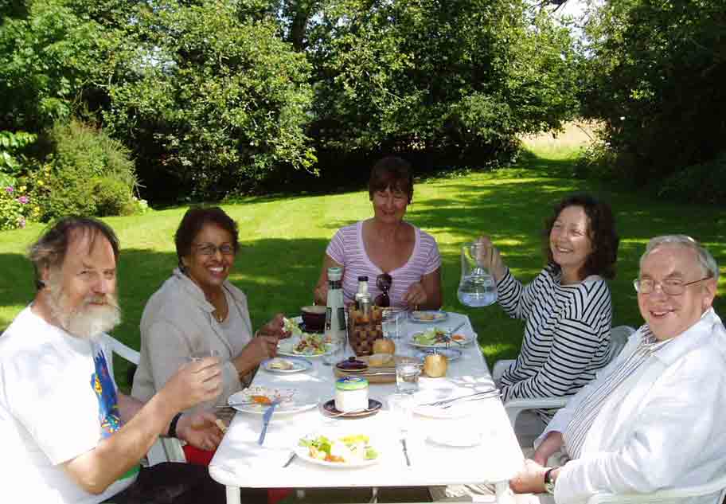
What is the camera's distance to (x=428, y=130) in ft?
70.1

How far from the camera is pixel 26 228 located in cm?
1351

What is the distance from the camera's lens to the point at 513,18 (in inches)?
845

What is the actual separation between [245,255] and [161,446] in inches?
293

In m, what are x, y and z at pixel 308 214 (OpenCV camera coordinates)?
(-1.07, -0.73, 14.35)

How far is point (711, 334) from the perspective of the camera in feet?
7.49

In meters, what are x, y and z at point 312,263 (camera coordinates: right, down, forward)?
(-0.66, 0.15, 9.55)

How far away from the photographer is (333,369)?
304 centimetres

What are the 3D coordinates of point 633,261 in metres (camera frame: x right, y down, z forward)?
(3.35, 0.12, 9.05)

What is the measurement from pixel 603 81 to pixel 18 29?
41.1 feet

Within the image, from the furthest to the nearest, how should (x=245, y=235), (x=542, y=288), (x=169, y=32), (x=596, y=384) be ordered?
(x=169, y=32)
(x=245, y=235)
(x=542, y=288)
(x=596, y=384)

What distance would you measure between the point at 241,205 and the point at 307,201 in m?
1.65

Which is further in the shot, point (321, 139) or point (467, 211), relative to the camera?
point (321, 139)

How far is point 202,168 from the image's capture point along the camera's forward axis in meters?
19.3

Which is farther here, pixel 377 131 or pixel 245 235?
pixel 377 131

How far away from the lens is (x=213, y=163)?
19.0 m

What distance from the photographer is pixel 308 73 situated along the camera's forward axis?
771 inches

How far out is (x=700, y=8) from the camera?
9.57m

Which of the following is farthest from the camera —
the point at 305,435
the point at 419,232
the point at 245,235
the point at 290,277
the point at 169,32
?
the point at 169,32

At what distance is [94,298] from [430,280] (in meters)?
2.56

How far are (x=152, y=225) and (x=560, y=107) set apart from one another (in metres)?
13.5

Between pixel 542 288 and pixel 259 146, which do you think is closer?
pixel 542 288

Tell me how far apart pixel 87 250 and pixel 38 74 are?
530 inches
